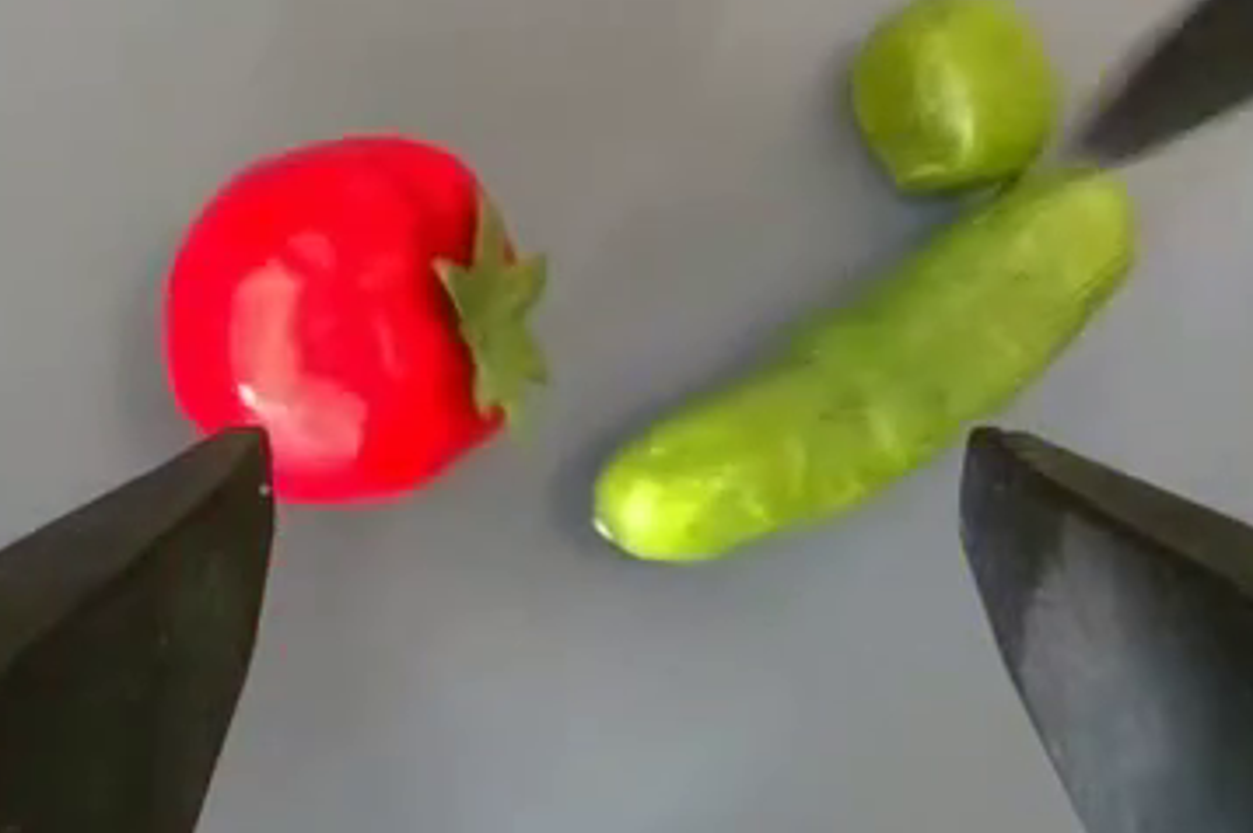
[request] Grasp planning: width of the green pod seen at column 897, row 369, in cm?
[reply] Roughly 3.7 centimeters.
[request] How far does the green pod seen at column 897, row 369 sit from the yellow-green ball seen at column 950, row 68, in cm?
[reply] They're about 8.1 centimeters apart.
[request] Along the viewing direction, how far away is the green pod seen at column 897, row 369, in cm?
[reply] The depth is 24.6 centimeters.
